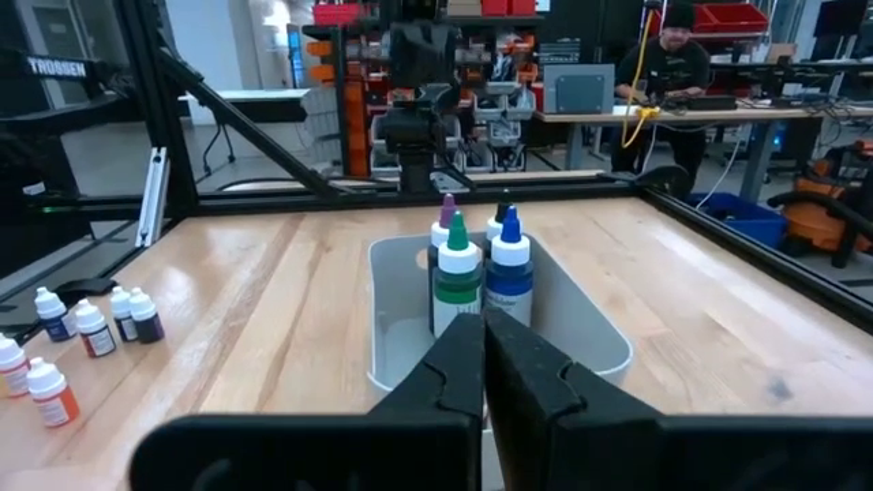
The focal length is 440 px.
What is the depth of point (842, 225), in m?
2.20
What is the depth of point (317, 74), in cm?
239.7
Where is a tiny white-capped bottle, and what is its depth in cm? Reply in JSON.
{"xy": [56, 321], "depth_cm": 37.5}
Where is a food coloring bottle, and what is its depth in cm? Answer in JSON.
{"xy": [459, 268], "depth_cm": 30.5}
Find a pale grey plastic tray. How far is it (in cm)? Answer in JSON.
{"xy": [568, 319], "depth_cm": 30.0}
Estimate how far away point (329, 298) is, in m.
0.45
